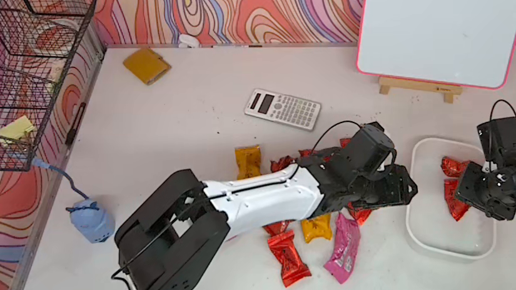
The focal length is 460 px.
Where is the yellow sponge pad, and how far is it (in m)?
(145, 62), 1.181 m
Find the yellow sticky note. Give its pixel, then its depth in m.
(20, 125), 0.734 m
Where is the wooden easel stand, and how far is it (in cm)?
(448, 90), 106.6 cm
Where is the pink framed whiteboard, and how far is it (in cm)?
(430, 20), 103.2 cm
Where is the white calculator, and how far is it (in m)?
(296, 111), 1.073 m
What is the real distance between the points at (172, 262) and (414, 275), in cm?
54.5
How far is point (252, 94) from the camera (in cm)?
111.1
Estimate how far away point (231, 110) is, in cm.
108.9
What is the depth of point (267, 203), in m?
0.553
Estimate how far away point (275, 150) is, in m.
1.012
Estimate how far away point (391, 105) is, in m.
1.106
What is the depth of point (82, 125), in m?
1.086
